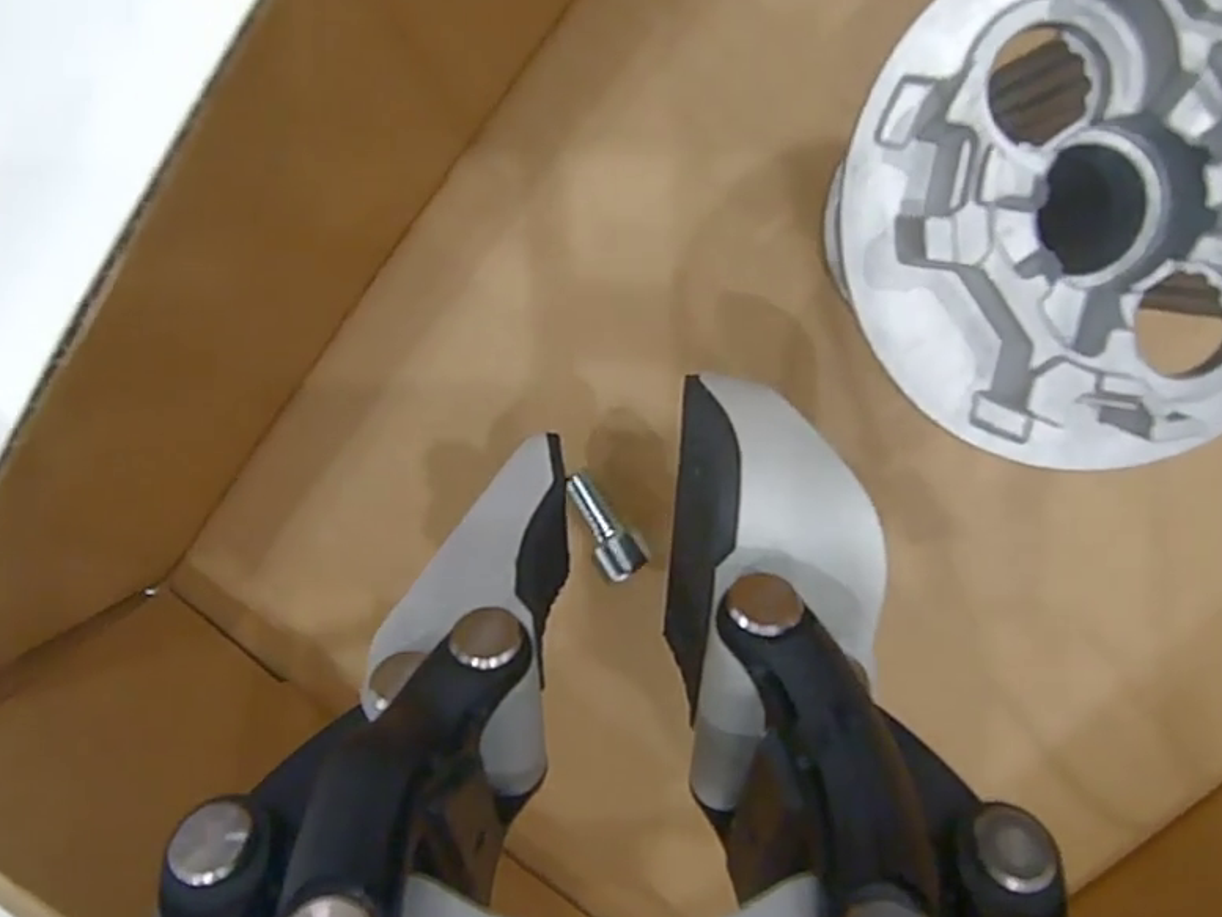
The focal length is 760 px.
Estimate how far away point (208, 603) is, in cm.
16.4
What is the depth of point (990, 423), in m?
0.088
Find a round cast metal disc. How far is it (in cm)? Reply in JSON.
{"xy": [1111, 183], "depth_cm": 8.2}
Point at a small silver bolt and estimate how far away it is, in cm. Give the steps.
Position in the image: (604, 530)
Opposite edges: (574, 472), (632, 577)
Apparent size = √((632 - 574)² + (577 - 472)²) = 120 px
Physical size ≈ 2.3 cm
Distance = focal length · physical size / apparent size = 760 · 2.3 / 120 = 14.6 cm
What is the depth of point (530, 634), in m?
0.089
